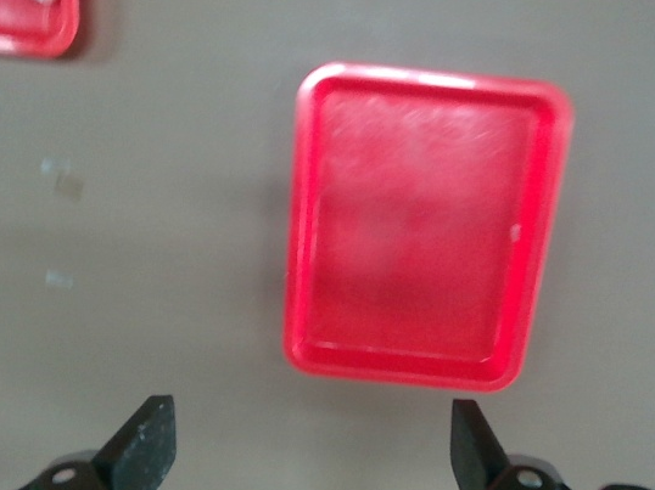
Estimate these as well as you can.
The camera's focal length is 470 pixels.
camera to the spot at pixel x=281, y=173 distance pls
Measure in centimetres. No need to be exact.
Roughly 51cm.
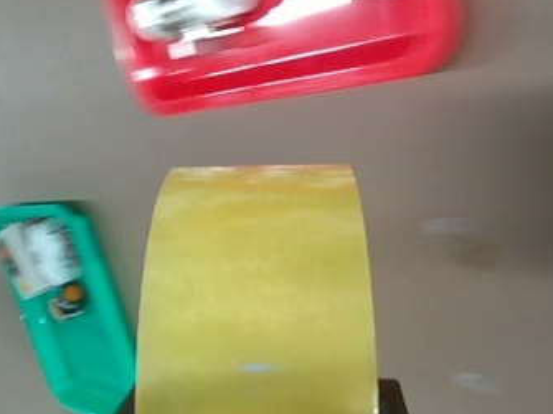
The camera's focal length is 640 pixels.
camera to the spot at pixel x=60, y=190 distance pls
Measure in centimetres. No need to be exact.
Roughly 84cm.
